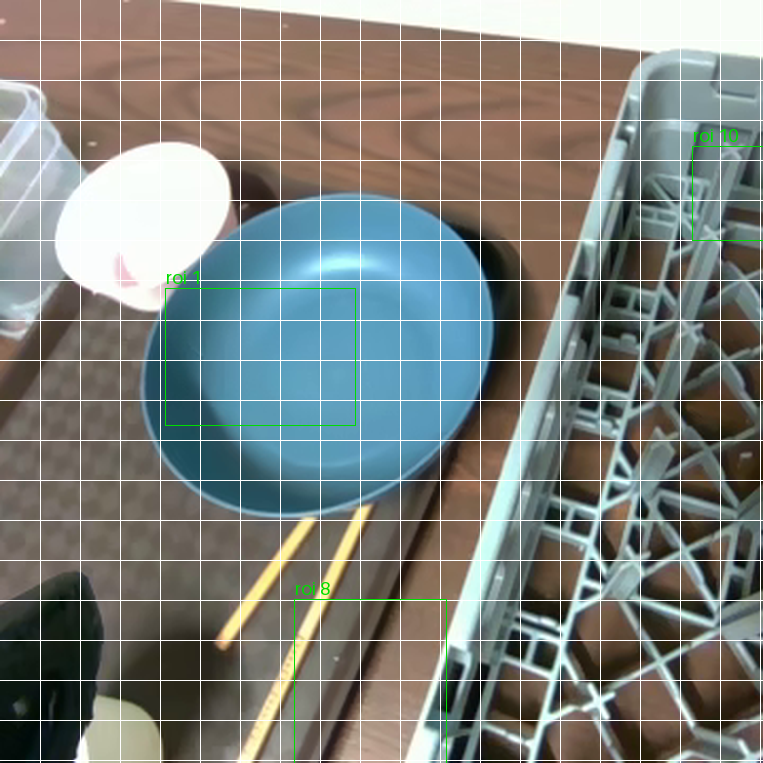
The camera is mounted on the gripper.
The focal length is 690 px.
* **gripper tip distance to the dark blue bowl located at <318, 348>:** 0.346 metres
